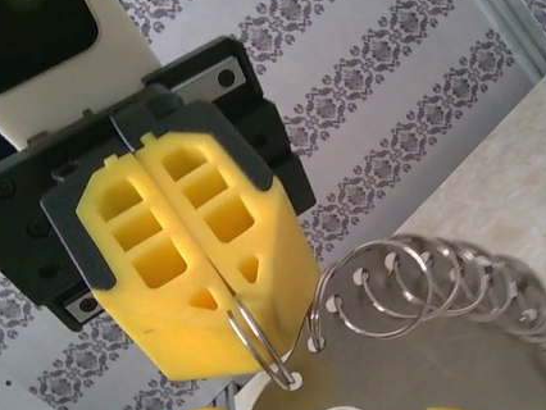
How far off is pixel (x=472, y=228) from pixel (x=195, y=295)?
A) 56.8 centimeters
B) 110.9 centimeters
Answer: A)
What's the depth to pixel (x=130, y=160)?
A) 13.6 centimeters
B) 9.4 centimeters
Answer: A)
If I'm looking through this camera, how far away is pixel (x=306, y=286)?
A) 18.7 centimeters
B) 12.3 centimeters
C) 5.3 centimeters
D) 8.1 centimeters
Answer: B)
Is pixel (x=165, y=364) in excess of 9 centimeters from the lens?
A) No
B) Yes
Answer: B)
